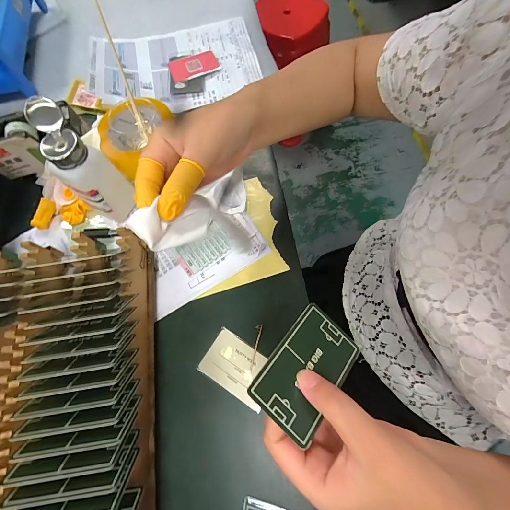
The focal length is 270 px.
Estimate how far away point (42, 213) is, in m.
0.38
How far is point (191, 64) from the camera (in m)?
0.48
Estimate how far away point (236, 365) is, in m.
0.31
